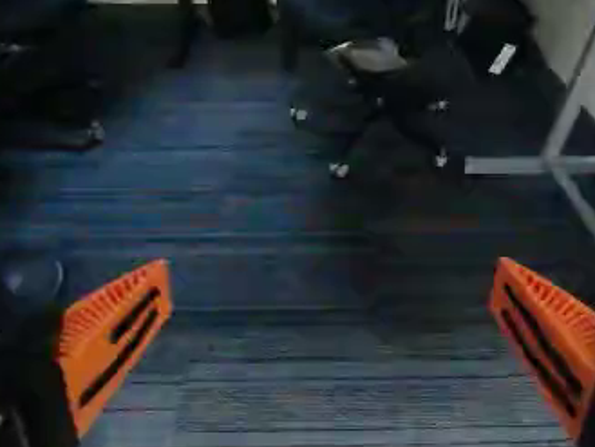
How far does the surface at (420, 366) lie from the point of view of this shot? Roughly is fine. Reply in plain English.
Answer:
Roughly 41 inches.
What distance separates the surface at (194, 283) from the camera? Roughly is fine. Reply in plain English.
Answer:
It's about 48 inches away.
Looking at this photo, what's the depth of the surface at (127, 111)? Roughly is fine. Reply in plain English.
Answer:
Its depth is about 71 inches.
